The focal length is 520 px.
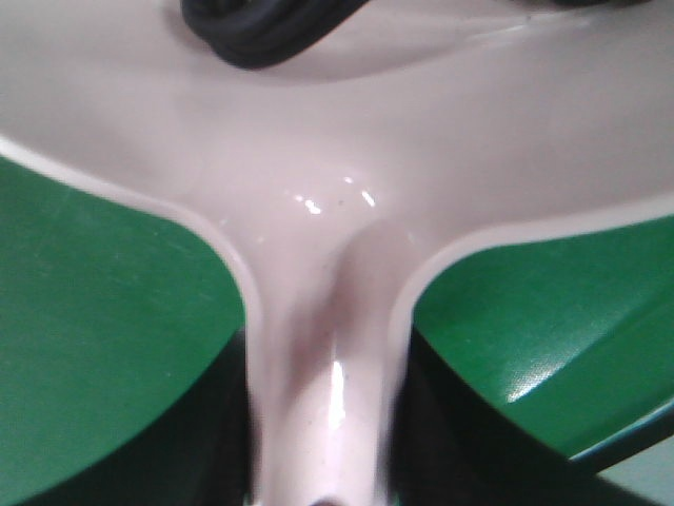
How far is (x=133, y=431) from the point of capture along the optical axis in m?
0.28

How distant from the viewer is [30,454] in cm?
27.2

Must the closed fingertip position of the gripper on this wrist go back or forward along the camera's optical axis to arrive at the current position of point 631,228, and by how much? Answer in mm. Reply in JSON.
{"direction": "forward", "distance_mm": 33}

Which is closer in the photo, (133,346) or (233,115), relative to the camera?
(233,115)

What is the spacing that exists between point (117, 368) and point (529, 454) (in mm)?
199

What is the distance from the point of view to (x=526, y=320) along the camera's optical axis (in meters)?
0.19

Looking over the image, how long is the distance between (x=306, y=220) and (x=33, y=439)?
0.23m

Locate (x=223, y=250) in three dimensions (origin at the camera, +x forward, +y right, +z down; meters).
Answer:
(0.131, -0.025, 0.005)

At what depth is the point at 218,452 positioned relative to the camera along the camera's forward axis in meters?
0.07

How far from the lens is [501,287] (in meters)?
0.17

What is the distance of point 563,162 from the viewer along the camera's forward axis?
0.12m

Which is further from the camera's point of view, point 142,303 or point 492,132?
point 142,303

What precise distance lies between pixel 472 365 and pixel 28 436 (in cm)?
21.9

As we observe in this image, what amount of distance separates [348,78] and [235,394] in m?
0.08

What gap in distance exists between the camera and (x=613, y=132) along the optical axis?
0.369 ft

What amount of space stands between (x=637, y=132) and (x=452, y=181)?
0.04 metres

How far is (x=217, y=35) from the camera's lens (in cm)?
11.0

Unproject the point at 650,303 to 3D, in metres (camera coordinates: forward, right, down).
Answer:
(0.177, 0.111, 0.025)

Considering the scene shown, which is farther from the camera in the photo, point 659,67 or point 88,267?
point 88,267

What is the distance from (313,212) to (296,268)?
0.01 metres

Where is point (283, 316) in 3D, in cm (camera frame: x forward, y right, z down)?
(10.9, -0.8, 1.8)

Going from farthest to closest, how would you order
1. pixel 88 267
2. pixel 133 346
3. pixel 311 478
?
pixel 133 346 → pixel 88 267 → pixel 311 478

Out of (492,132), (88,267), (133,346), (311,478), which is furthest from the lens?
(133,346)

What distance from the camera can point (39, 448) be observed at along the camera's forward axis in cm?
27.0

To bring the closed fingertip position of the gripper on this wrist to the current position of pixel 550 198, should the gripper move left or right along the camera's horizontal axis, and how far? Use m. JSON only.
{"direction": "right", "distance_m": 0.052}

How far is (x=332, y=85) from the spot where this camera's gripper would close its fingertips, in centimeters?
6.7

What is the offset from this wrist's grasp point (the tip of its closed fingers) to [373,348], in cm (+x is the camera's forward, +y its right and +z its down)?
(0.7, 1.2, -0.1)
